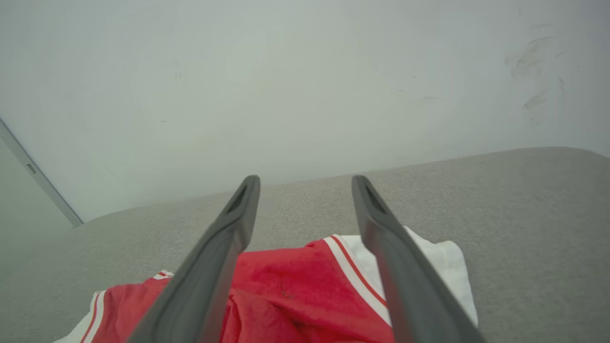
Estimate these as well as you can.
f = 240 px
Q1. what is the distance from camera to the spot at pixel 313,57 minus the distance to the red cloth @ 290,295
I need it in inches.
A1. 11.5 inches

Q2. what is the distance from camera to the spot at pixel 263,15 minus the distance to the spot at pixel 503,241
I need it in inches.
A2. 9.8 inches

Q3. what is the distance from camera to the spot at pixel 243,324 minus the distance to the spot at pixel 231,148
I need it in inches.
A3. -18.4 inches

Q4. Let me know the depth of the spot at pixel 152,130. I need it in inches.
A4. 25.1 inches

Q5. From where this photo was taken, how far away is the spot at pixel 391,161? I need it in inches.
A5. 22.6 inches

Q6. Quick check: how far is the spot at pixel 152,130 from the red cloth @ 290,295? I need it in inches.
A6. 25.0 inches

